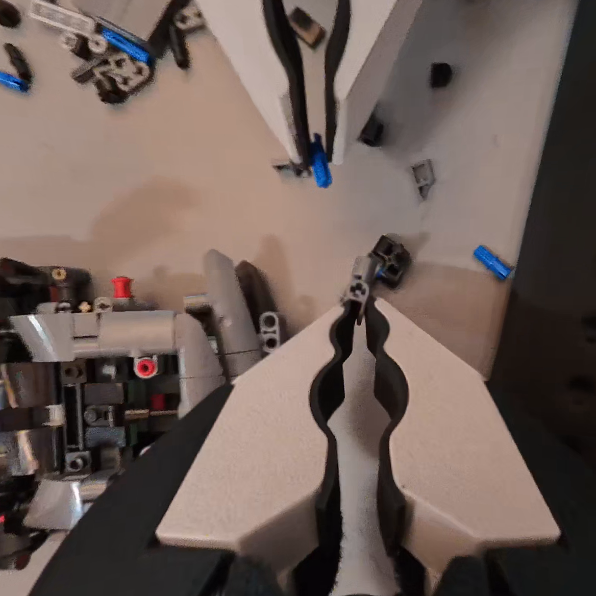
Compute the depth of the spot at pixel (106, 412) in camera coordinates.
159 millimetres
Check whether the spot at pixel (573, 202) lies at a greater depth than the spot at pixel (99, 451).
Nope
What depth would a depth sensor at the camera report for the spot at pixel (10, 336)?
172 millimetres
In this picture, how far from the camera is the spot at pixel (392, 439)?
75 millimetres
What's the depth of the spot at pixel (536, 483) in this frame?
62 millimetres
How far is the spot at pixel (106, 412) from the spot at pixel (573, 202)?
182 millimetres
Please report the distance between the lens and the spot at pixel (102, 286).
205 millimetres
